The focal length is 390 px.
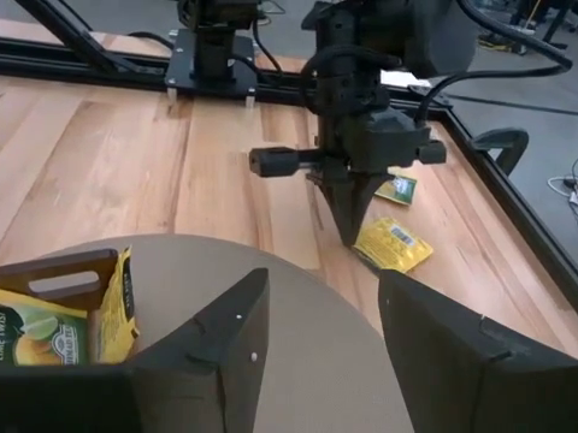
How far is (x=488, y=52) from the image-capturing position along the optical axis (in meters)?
3.783

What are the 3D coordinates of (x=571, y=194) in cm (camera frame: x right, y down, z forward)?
(157.8, -12.4, 214.9)

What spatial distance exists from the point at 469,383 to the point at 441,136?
58.1cm

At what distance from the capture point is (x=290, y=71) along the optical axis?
2.081 ft

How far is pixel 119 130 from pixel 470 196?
43.6 centimetres

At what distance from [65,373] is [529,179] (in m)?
2.582

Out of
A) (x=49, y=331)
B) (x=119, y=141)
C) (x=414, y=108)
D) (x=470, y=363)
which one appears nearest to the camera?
(x=470, y=363)

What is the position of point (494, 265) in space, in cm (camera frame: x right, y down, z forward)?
(21.5, 5.1, 40.4)

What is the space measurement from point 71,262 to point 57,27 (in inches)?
15.04

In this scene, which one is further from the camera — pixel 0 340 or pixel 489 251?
pixel 489 251

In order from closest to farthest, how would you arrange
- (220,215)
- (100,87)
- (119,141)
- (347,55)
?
1. (347,55)
2. (220,215)
3. (119,141)
4. (100,87)

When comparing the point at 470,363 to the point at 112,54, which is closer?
the point at 470,363

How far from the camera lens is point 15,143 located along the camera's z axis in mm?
414

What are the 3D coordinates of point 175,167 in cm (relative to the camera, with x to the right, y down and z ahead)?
(-12.5, -5.3, 43.0)

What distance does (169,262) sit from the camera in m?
0.333

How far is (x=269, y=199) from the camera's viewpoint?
420 millimetres

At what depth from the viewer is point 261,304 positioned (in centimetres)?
8.7

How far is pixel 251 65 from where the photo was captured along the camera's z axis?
0.571 meters

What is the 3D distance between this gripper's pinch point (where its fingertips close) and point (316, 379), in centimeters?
19.9

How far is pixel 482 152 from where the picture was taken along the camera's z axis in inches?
21.27

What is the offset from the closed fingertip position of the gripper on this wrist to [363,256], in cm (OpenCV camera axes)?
(6.1, 2.0, 27.1)

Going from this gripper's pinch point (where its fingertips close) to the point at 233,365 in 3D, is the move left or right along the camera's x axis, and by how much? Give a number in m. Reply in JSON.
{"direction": "left", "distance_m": 0.021}

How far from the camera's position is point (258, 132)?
1.670 ft

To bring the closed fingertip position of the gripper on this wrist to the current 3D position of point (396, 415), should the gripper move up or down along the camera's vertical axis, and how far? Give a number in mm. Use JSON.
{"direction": "down", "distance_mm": 121}

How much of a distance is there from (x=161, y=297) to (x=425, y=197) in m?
0.323

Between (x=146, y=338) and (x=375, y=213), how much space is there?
0.265 m

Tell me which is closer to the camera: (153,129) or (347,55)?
(347,55)
